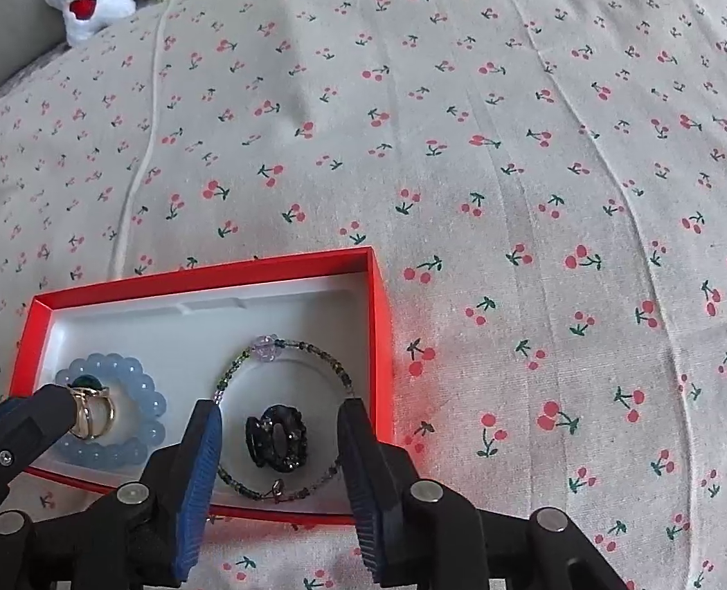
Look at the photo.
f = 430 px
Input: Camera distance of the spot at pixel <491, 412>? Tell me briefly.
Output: The spot at pixel <491, 412> has a depth from the camera of 167 mm.
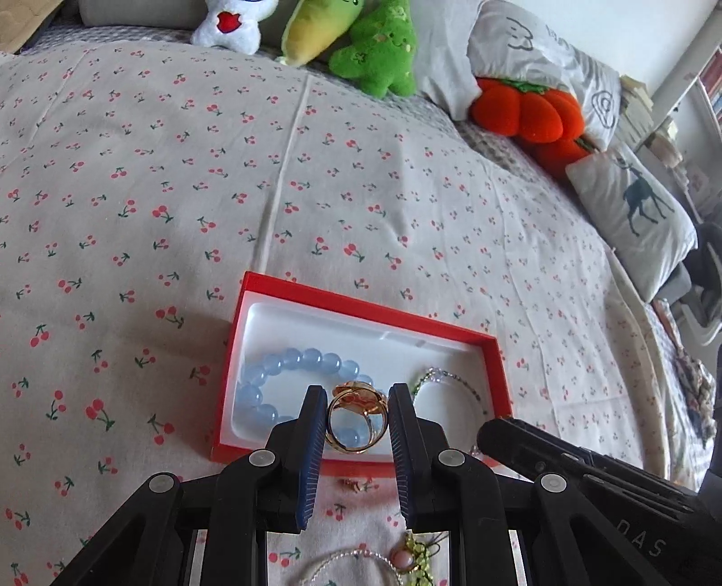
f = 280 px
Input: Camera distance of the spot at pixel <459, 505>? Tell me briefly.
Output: The spot at pixel <459, 505> has a depth from the camera of 63 mm.
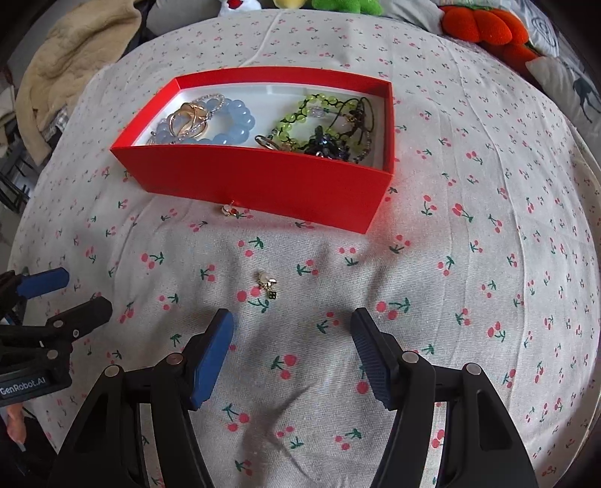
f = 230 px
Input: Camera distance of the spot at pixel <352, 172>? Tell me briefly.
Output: The spot at pixel <352, 172> has a depth from the camera of 92 mm.
